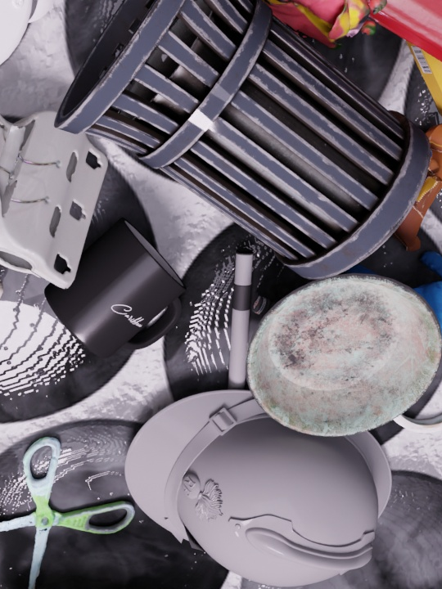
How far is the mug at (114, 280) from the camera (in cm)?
62.2
